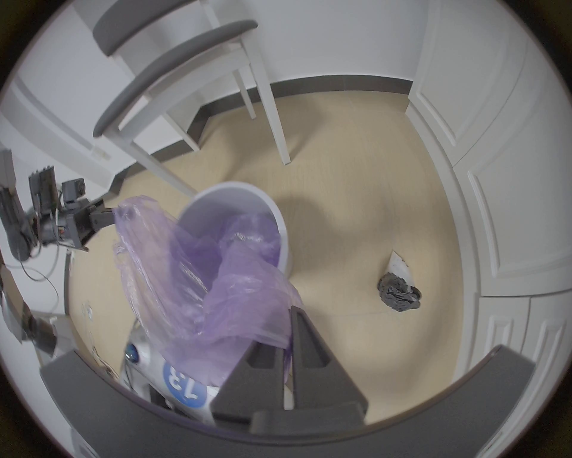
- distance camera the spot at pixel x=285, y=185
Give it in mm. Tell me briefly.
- It's roughly 505 millimeters from the lens.
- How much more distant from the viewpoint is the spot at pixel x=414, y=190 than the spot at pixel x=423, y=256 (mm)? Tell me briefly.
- Estimated 55 millimeters.
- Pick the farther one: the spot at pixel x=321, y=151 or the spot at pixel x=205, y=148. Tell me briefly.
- The spot at pixel x=205, y=148 is more distant.
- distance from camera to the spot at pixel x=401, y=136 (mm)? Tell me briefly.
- Approximately 472 millimeters.
